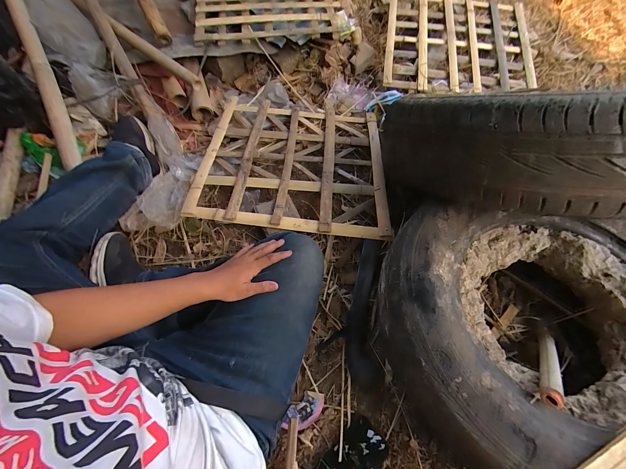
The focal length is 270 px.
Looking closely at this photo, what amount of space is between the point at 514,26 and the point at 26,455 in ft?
5.797

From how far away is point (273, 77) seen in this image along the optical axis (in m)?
1.121

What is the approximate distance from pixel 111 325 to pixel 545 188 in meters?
0.679

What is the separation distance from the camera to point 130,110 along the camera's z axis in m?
0.903

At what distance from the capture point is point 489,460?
1.123 ft

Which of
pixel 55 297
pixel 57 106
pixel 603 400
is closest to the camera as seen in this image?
pixel 55 297

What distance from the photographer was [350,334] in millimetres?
591

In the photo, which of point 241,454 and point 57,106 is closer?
point 241,454

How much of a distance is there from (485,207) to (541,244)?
0.190 meters

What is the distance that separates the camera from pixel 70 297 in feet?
1.227

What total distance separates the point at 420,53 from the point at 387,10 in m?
0.434

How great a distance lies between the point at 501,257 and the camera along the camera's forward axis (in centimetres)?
54.2

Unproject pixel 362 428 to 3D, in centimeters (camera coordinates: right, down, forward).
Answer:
(9.4, 37.3, 51.8)

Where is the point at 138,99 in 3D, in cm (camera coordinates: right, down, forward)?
(-55.7, -43.2, 86.4)

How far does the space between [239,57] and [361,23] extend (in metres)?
0.700

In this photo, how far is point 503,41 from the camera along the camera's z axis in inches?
43.44

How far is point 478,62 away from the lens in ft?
3.443

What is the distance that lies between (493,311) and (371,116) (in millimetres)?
727

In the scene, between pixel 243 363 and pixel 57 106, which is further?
pixel 57 106

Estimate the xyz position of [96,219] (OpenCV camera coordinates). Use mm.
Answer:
(-517, -36, 645)

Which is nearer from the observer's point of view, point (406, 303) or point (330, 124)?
point (406, 303)

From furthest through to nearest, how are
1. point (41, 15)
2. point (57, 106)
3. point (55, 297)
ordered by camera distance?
point (41, 15), point (57, 106), point (55, 297)

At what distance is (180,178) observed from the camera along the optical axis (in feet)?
2.519
